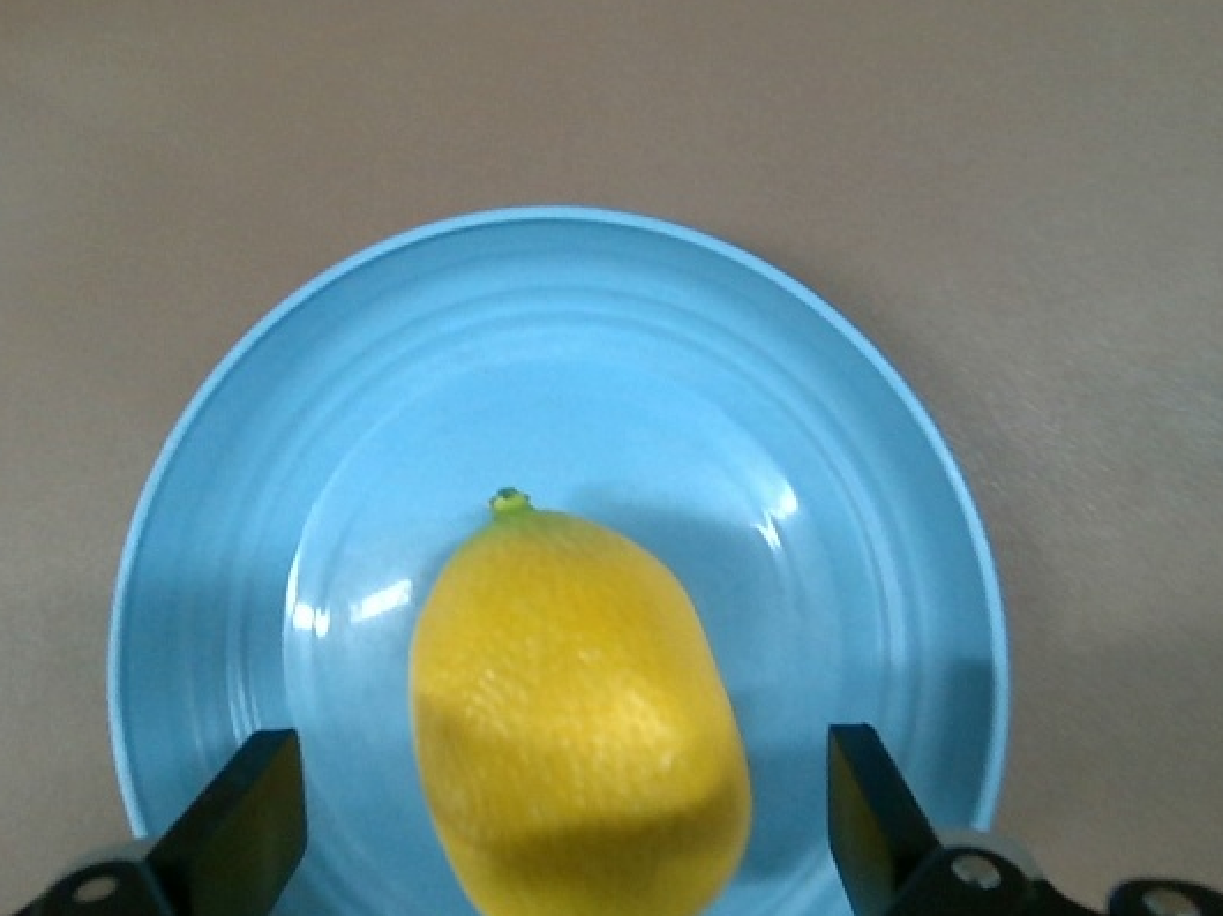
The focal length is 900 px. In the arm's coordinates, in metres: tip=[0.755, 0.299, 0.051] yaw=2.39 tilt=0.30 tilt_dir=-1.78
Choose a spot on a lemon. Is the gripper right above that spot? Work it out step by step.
Lemon: at (582, 767)
Spot straight below the gripper: (567, 739)
Error right in the image ≈ 0.006 m
Error up in the image ≈ -0.002 m
Image right, in the arm's axes = (cos(yaw), sin(yaw)) = (cos(2.39), sin(2.39)) = (-0.731, 0.683)
Image up, in the arm's axes = (-sin(yaw), cos(yaw)) = (-0.683, -0.731)
Move = error right × image right + error up × image up = 0.006 × (-0.731, 0.683) + (-0.002) × (-0.683, -0.731) = (-0.003, 0.006) m
Target = tip + move = (0.755, 0.299) + (-0.003, 0.006) = (0.752, 0.305) m
Length of the move = √((-0.003)² + 0.006²) = 0.007 m
Lined up (within 0.02 m)? 0.007 < 0.02, so yes
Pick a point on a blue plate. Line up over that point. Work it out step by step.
Blue plate: at (608, 363)
Spot straight below the gripper: (567, 739)
Error right in the image ≈ 0.002 m
Error up in the image ≈ 0.078 m
Image right, in the arm's axes = (cos(yaw), sin(yaw)) = (cos(2.39), sin(2.39)) = (-0.731, 0.683)
Image up, in the arm's axes = (-sin(yaw), cos(yaw)) = (-0.683, -0.731)
Move = error right × image right + error up × image up = 0.002 × (-0.731, 0.683) + 0.078 × (-0.683, -0.731) = (-0.055, -0.056) m
Target = tip + move = (0.755, 0.299) + (-0.055, -0.056) = (0.700, 0.243) m
Length of the move = √((-0.055)² + (-0.056)²) = 0.078 m
Lined up before the move (within 0.02 m)? 0.078 ≥ 0.02, so no
